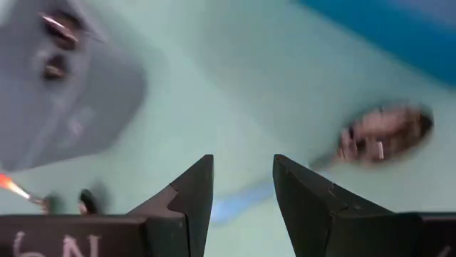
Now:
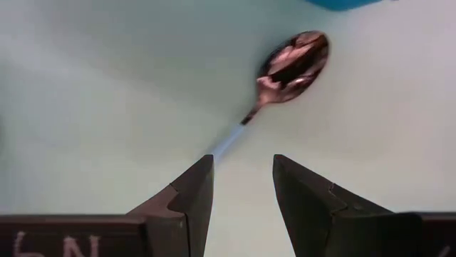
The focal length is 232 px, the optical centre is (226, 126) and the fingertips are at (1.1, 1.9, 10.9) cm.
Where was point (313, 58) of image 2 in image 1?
[403, 133]
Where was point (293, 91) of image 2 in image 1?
[371, 157]
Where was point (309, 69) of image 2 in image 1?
[394, 141]
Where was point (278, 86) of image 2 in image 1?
[357, 148]
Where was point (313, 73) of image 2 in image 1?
[397, 145]
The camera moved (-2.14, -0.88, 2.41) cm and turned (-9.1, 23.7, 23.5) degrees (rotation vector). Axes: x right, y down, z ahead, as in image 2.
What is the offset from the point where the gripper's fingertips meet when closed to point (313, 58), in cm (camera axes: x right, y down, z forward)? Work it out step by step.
Same point in image 1: (403, 133)
Lens distortion: small
With the camera's turn undone = (403, 133) rotated by (9.1, -23.7, -23.5) degrees = (271, 56)
Shift in x = 271 - 313 = -42 px
Pixels from centre = 271 - 226 = 45 px
Depth = (focal length * move right - pixels from centre * move ahead) / shift = (232 * (-2.14) - 45 * 2.41) / (-42) = (-496.48 - 108.45) / (-42) = -604.93 / (-42) = 14.4 cm
Right of the camera = (x - centre x) * depth / focal length = (313 - 226) * 14.4 / 232 = 5.4 cm
Down from the camera = (y - centre y) * depth / focal length = (58 - 126) * 14.4 / 232 = -4.2 cm
From the fingertips = (right, down, depth) - fingertips = (5.4, -4.2, 14.4) - (1.1, 1.9, 10.9) = (4.3, -6.1, 3.5) cm
If I closed now, would that point be between the fingertips? no
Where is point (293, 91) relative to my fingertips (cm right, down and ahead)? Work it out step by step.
Same point in image 1: (371, 157)
Lens distortion: small
With the camera's turn undone = (371, 157) rotated by (9.1, -23.7, -23.5) degrees = (256, 85)
Shift in x = 256 - 293 = -37 px
Pixels from centre = 256 - 226 = 30 px
Depth = (focal length * move right - pixels from centre * move ahead) / shift = (232 * (-2.14) - 30 * 2.41) / (-37) = (-496.48 - 72.3) / (-37) = -568.78 / (-37) = 15.4 cm
Right of the camera = (x - centre x) * depth / focal length = (293 - 226) * 15.4 / 232 = 4.4 cm
Down from the camera = (y - centre y) * depth / focal length = (91 - 126) * 15.4 / 232 = -2.3 cm
From the fingertips = (right, down, depth) - fingertips = (4.4, -2.3, 15.4) - (1.1, 1.9, 10.9) = (3.3, -4.2, 4.5) cm
If I closed now, would that point be between the fingertips? no
